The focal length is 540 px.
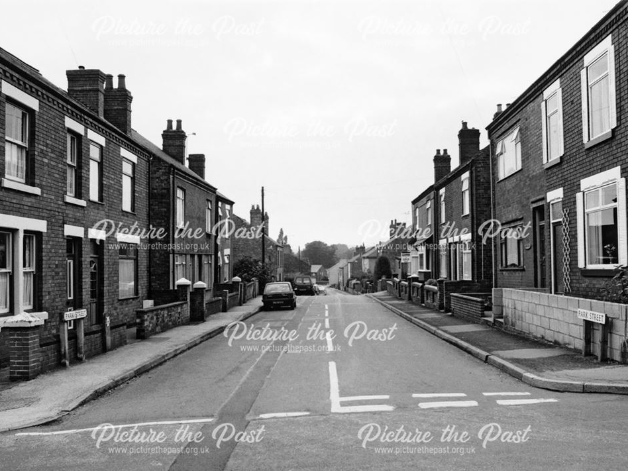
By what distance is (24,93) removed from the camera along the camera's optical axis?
36.9 ft

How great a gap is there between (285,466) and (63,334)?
7.27 meters

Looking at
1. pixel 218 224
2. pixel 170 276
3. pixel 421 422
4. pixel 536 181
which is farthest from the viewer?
pixel 218 224

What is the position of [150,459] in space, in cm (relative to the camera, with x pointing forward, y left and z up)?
(558, 168, -230)

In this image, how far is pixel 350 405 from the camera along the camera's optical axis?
7.55m

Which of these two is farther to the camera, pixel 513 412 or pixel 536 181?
pixel 536 181

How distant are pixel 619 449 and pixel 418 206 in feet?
111

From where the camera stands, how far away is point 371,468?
508cm

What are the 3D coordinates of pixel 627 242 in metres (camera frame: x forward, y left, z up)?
(10.81, -6.21, -0.15)

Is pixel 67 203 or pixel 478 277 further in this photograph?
pixel 478 277

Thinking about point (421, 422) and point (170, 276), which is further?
point (170, 276)

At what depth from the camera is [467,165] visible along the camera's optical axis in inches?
935

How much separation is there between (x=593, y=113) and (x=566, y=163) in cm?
168

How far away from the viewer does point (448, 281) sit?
72.4ft

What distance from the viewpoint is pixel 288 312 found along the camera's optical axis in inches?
1049

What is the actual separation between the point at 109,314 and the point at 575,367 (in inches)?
473

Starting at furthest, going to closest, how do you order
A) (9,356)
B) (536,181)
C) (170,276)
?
(170,276), (536,181), (9,356)

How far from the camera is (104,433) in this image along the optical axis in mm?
6588

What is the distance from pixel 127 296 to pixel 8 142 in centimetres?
845

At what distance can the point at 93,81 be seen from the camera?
666 inches

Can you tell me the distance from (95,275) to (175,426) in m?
9.51

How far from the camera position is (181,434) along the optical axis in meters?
6.37

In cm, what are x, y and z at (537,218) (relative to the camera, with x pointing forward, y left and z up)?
(1617, -664, 49)
